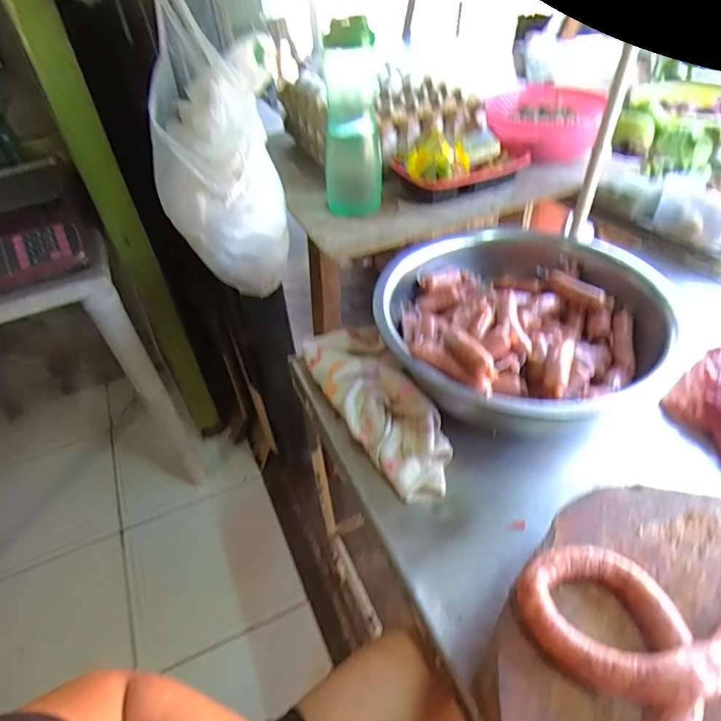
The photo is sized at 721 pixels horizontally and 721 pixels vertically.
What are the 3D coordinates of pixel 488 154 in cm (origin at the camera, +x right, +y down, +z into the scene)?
(20.6, -33.2, 79.1)

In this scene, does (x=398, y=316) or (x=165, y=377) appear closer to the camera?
(x=398, y=316)

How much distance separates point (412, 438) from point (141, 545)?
38.19 inches

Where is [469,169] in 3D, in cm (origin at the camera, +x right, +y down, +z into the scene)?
(17.4, -30.4, 78.0)

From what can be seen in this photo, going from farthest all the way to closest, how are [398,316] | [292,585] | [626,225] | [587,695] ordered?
1. [292,585]
2. [626,225]
3. [398,316]
4. [587,695]

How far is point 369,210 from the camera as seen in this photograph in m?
0.778

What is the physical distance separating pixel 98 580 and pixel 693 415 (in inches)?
52.86

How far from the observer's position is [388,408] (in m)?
0.619

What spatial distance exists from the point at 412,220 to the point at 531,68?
2.515ft

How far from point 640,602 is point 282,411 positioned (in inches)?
40.21

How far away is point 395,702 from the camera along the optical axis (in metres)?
0.433

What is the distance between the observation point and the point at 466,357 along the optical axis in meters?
0.535

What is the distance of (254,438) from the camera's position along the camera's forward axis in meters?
1.388

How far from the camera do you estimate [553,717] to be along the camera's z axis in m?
0.319

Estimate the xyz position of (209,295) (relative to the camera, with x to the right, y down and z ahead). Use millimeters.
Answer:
(-381, -163, 1202)

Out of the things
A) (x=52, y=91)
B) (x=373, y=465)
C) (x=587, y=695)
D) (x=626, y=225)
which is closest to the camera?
(x=587, y=695)

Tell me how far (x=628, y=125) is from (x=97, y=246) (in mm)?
1151

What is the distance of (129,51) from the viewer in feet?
3.130

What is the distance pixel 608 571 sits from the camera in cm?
37.5

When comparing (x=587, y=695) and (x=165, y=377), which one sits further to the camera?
(x=165, y=377)

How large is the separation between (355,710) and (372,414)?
0.312m

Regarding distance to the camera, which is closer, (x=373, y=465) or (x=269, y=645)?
(x=373, y=465)

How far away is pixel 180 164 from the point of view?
2.305ft
